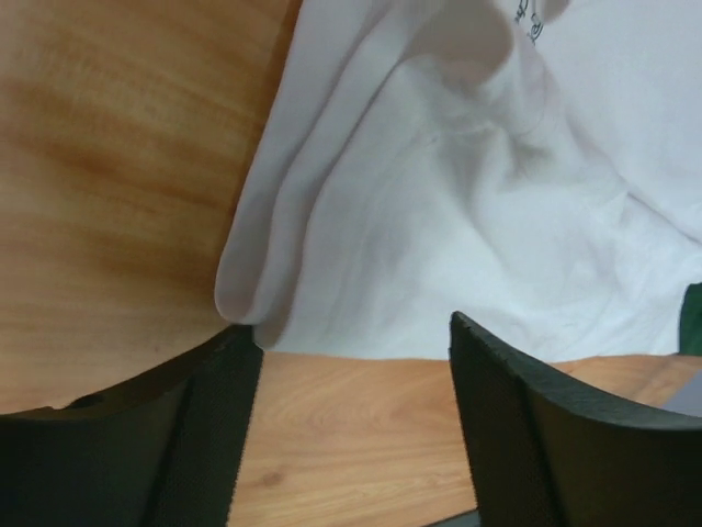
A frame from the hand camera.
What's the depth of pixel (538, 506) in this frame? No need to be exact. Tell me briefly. Looks like 8 centimeters.
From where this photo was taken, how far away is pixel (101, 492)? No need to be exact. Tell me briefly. It's 6 centimeters away.
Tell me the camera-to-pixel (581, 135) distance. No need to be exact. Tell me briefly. That's 17 centimeters.
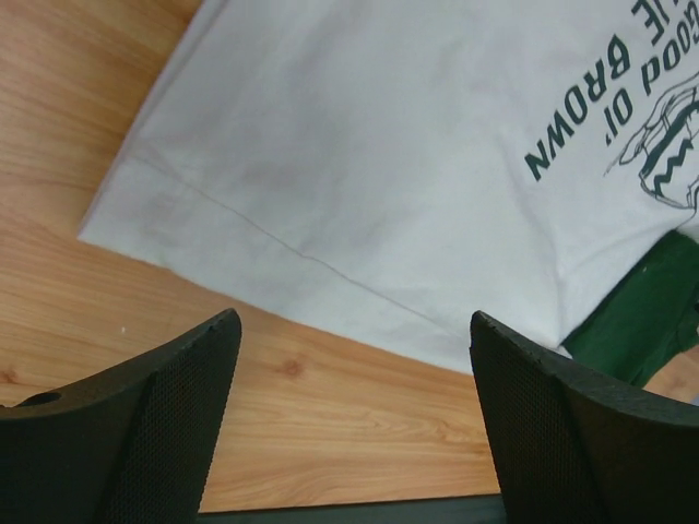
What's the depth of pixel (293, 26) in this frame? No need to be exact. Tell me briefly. Looks like 17 centimeters.
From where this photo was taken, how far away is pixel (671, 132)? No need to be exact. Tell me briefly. It's 32 centimeters away.
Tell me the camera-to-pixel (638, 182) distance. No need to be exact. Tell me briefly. That's 33 centimeters.
